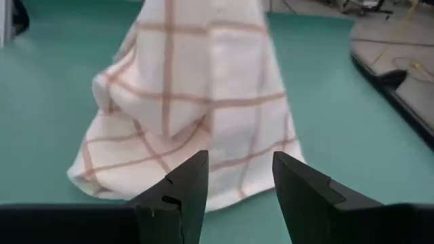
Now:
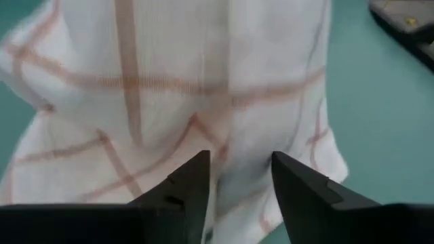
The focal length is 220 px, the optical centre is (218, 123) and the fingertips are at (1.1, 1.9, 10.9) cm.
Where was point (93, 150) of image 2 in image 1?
[134, 140]
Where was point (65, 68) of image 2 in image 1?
[134, 87]
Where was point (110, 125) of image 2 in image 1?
[151, 122]
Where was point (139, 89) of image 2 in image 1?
[170, 101]
